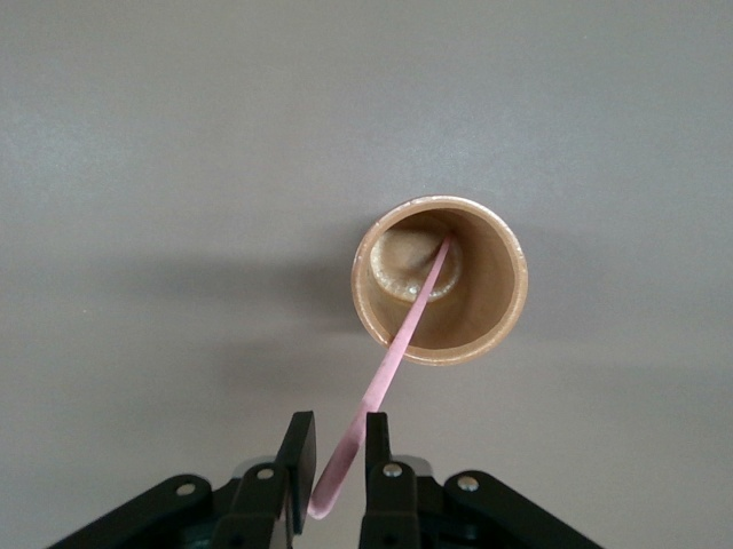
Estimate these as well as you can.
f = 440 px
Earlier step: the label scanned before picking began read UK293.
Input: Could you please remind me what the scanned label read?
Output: UK293
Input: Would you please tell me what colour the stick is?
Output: The stick is pink.
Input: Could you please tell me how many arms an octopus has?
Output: Eight arms
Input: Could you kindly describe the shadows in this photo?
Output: Soft and blurry
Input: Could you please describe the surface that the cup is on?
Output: The cup is on a plain, smooth grey surface.
Input: Which one is more in the foreground, the orange-brown cup near (503, 300) or the surface at (129, 157)?
Output: orange-brown cup near (503, 300)
